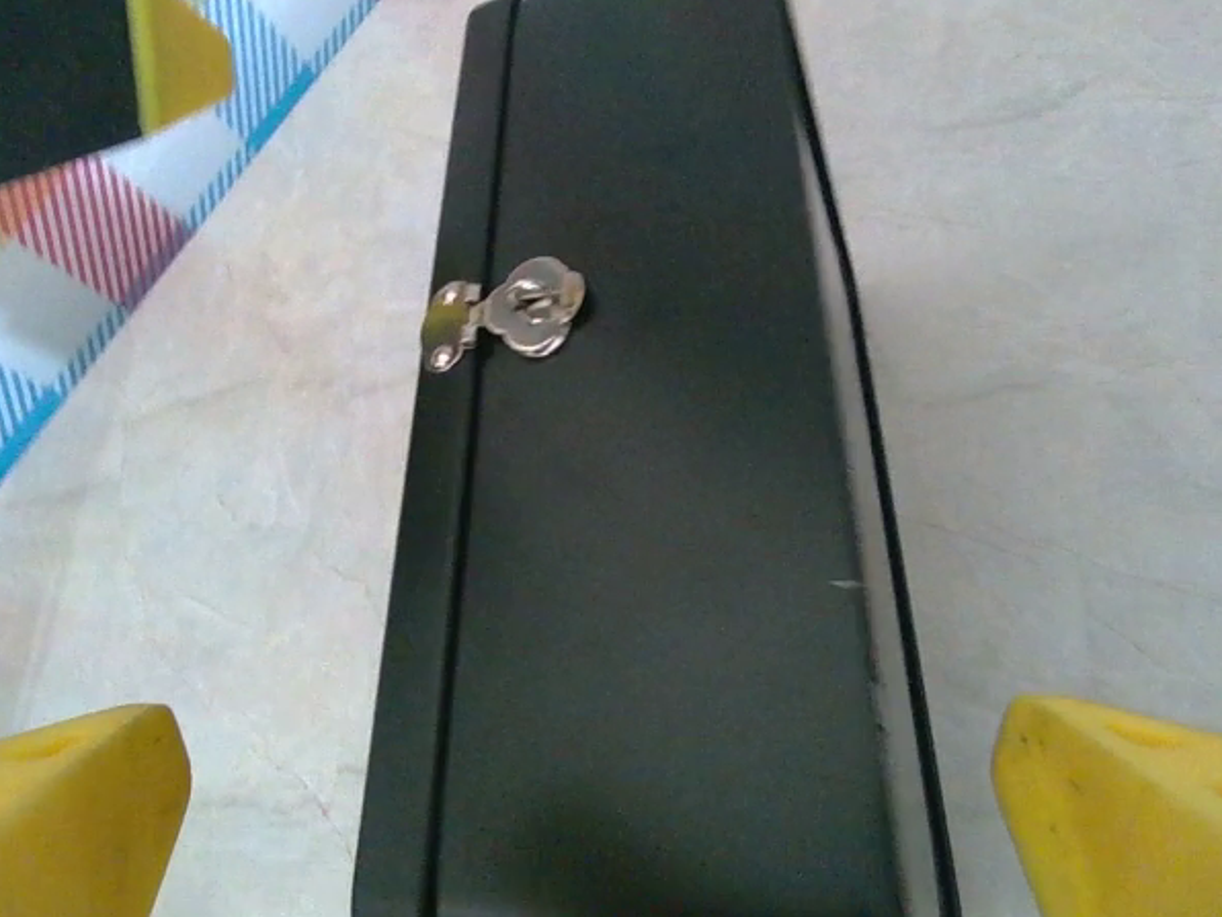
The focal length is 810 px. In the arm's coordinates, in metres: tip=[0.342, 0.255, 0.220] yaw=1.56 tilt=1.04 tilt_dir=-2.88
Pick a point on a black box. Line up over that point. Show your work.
Black box: pixel (650, 714)
Going straight down, the gripper lands at: (676, 777)
Error right in the image ≈ -0.004 m
Error up in the image ≈ 0.009 m
Image right, in the arm's axes = (cos(yaw), sin(yaw)) = (cos(1.56), sin(1.56)) = (0.011, 1.000)
Image up, in the arm's axes = (-sin(yaw), cos(yaw)) = (-1.000, 0.011)
Move = error right · image right + error up · image up = -0.004 · (0.011, 1.000) + 0.009 · (-1.000, 0.011) = (-0.009, -0.004) m
Goal = tip + move = (0.342, 0.255) + (-0.009, -0.004) = (0.333, 0.251) m
Distance to move = √((-0.009)² + (-0.004)²) = 0.010 m
Lined up before moving (within 0.02 m)? 0.010 < 0.02, so yes
